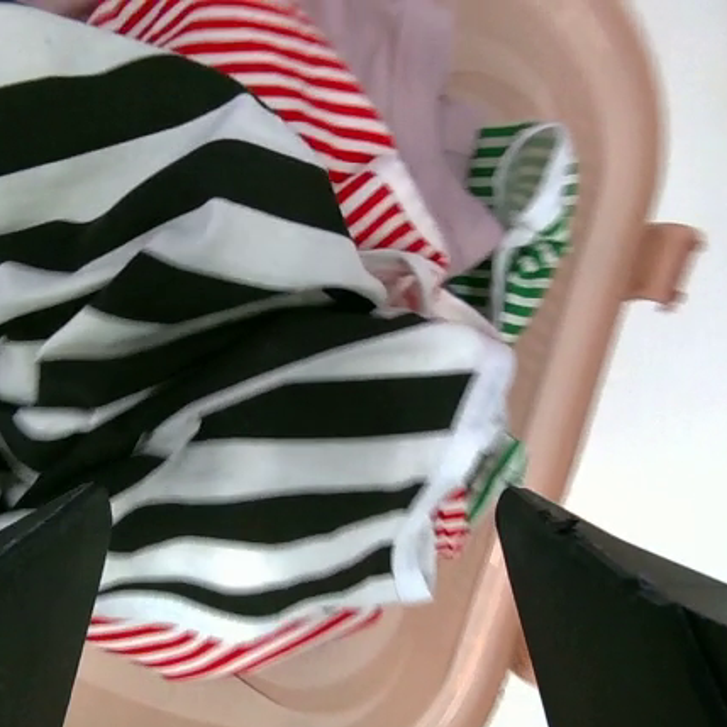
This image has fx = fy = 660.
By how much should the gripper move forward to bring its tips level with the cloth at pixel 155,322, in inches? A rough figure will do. Approximately 2 inches
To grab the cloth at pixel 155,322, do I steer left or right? Left
